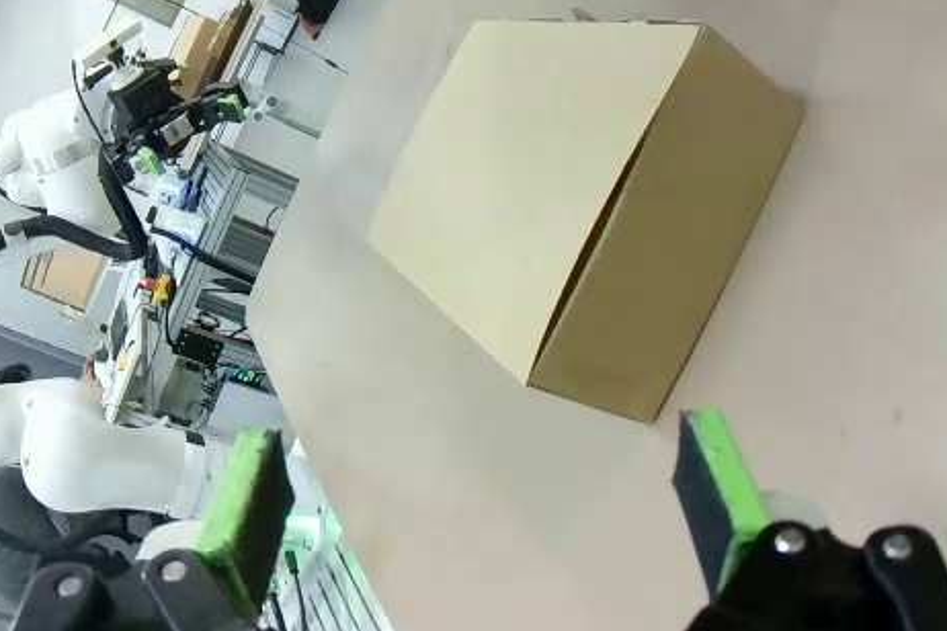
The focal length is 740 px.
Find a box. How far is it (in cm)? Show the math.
Pixel: (585, 175)
Opposite edges: (494, 357), (661, 23)
Apparent size = sqrt((661 - 494)**2 + (357 - 23)**2) = 373 px
Real size ~ 18.1 cm
Distance = focal length * real size / apparent size = 740 * 18.1 / 373 = 35.9 cm
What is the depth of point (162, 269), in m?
2.289
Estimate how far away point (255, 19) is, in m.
2.149
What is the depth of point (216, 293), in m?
2.237
